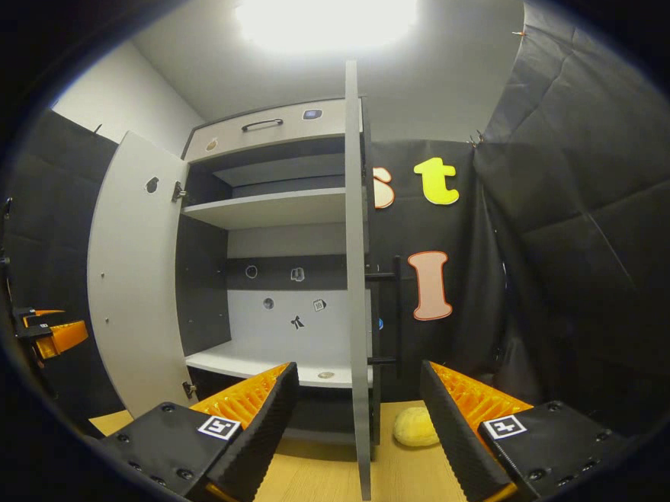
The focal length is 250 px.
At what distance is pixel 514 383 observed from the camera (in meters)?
0.64

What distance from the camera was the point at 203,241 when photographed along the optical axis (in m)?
0.64

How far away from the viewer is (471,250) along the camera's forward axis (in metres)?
0.95

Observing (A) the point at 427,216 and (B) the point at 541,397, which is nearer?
(B) the point at 541,397

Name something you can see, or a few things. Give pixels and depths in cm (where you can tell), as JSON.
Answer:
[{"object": "yellow sponge", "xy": [417, 426], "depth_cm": 48.2}, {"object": "wooden table", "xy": [322, 494]}]

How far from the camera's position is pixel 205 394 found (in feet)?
1.52

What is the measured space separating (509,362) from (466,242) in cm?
63.0

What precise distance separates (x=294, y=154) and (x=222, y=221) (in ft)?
0.97

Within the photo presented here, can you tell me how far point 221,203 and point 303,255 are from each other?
0.32 m

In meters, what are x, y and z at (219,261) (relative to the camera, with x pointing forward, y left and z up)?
(0.727, 0.373, -0.034)

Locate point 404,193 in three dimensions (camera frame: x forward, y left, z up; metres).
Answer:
(1.057, -0.312, 0.304)

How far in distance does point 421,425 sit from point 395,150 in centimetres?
130.1

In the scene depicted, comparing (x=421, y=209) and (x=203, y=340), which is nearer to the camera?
(x=203, y=340)

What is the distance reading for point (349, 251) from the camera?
0.20 meters

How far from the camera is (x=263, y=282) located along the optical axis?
2.444ft

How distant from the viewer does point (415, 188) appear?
1053 millimetres

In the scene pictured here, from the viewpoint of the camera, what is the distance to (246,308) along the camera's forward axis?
0.74 metres
